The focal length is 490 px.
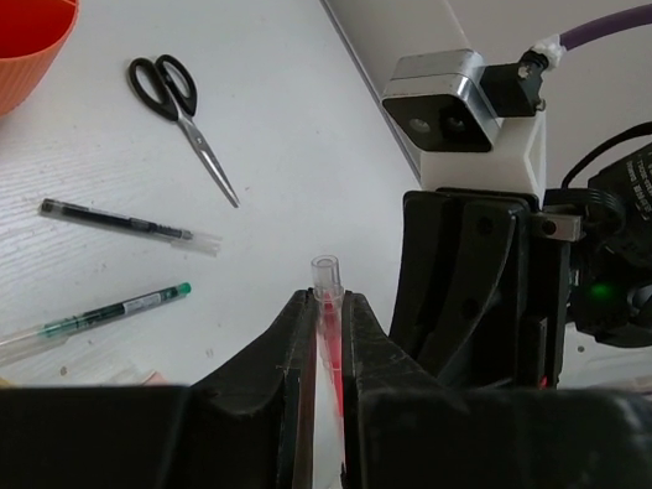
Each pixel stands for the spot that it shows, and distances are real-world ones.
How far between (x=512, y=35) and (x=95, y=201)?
59.2cm

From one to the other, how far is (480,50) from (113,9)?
495mm

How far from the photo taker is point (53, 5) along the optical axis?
30.5 centimetres

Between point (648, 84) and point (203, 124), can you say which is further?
point (648, 84)

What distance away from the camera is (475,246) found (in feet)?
0.620

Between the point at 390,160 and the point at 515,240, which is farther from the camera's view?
the point at 390,160

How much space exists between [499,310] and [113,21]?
429 millimetres

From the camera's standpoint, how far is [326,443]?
0.117 m

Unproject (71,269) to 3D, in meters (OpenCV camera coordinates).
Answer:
(-0.177, 0.017, 0.344)

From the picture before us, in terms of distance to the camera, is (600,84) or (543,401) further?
(600,84)

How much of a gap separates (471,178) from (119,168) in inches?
11.70

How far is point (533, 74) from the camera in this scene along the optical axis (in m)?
0.182

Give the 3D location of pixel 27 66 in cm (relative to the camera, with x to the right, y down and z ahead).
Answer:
(-17.1, -10.2, 28.6)

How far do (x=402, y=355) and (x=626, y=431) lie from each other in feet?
0.204

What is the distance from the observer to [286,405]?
0.224ft

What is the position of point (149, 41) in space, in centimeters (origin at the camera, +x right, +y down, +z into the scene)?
(-16.7, -19.3, 46.8)

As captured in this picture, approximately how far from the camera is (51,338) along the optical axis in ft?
1.049

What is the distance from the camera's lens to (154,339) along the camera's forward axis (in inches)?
14.45

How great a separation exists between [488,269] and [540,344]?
4.3 cm

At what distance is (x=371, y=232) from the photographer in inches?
24.27

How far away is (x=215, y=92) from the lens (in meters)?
0.506

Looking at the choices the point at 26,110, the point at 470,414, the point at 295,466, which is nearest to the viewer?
the point at 470,414

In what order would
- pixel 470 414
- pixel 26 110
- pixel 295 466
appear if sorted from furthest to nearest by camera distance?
pixel 26 110
pixel 295 466
pixel 470 414
